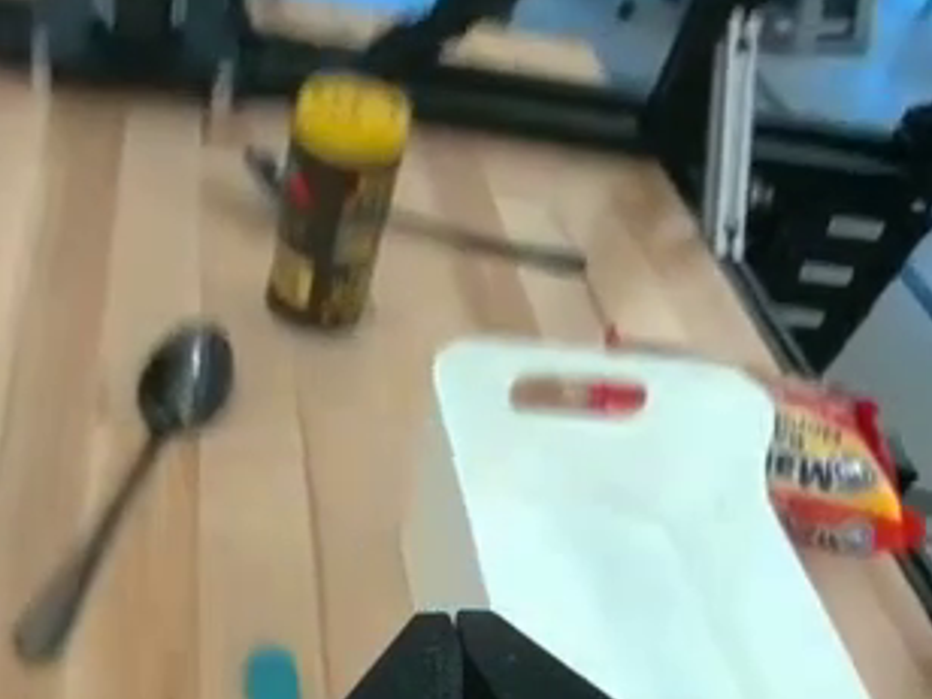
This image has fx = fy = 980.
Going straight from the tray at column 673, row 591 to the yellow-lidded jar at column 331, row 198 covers 22.1 centimeters.
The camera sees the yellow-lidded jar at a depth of 42.5 centimeters.
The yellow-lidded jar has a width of 4.5 centimeters.
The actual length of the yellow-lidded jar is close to 11.3 centimeters.
